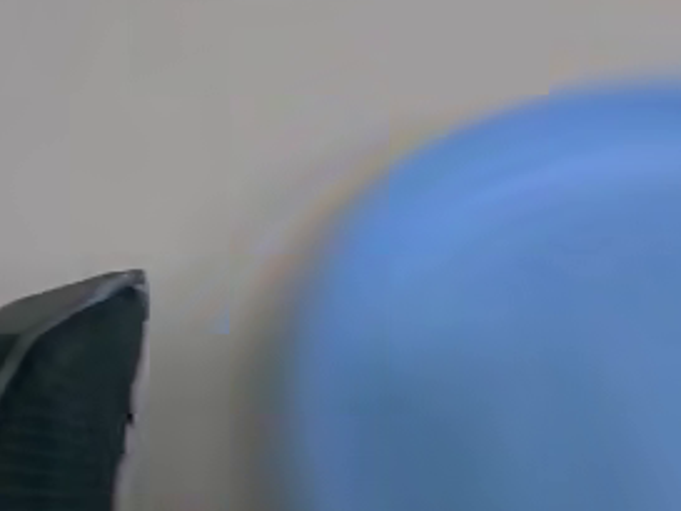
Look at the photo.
[request] Which sits further from the lens, the spot at pixel column 91, row 479 or the spot at pixel column 450, row 302?
[reply] spot at pixel column 450, row 302
[request] Which lies at a shorter distance from the camera: the spot at pixel column 28, row 439 or the spot at pixel column 427, row 160?
[reply] spot at pixel column 28, row 439
[request] Camera distance of the spot at pixel column 497, row 220, in meters? Digits only.
[reply] 0.255
[request] Could you tell me how far apart the spot at pixel column 497, row 220 and the spot at pixel column 31, row 449 really are, in meters? Digits only.
[reply] 0.192
[request] How much distance separates the camera from the spot at pixel column 265, row 282, in meters? Digits only.
[reply] 0.248
[request] dist the spot at pixel column 91, row 479 to the spot at pixel column 427, row 160, in meters? Digits only.
[reply] 0.175
[request] Tell me the distance between the camera and the spot at pixel column 31, row 449. In meters, please. Digits only.
[reply] 0.075
